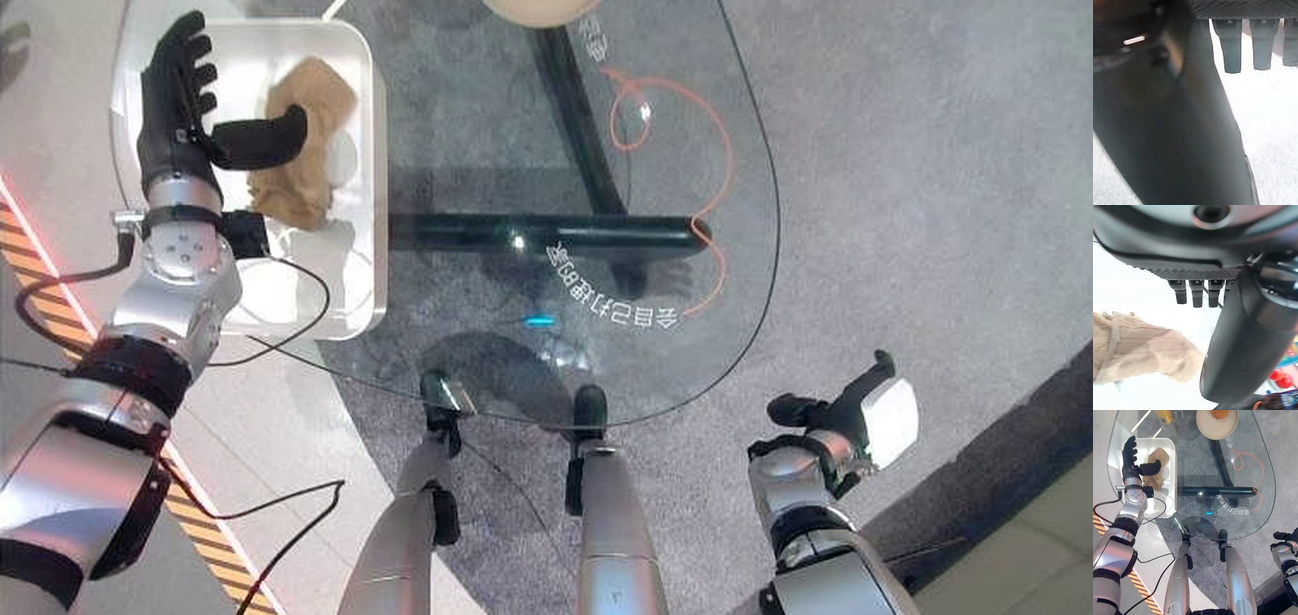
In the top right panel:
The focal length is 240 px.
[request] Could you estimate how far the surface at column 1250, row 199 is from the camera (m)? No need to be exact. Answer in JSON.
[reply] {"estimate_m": 0.09}
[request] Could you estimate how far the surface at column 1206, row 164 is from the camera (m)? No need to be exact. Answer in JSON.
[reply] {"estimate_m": 0.07}
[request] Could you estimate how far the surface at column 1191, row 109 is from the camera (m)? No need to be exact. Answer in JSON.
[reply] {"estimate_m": 0.06}
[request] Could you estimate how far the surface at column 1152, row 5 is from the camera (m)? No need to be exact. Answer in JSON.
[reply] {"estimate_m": 0.06}
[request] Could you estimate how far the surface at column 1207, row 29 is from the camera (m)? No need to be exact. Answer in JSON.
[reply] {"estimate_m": 0.07}
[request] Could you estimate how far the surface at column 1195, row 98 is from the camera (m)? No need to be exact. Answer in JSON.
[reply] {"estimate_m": 0.06}
